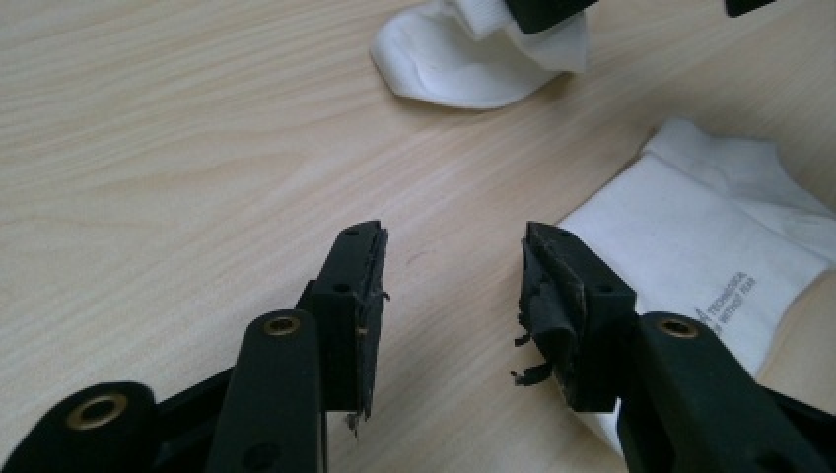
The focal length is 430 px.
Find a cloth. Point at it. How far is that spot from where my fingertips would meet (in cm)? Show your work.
Where the fingertips would meet: pixel (454, 265), depth ≈ 11.4 cm
Cloth: pixel (704, 225), depth ≈ 17.7 cm
Forward = object depth - fingertip depth = 17.7 - 11.4 = 6.3 cm
Right of the fingertips ≈ 11.0 cm
Down from the fingertips ≈ -1.2 cm
Total distance = √(forward² + right² + down²) = √(6.3² + 11.0² + (-1.2)²) = 12.7 cm
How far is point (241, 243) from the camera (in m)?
0.14
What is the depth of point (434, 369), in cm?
12.8
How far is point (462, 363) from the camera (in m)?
0.13
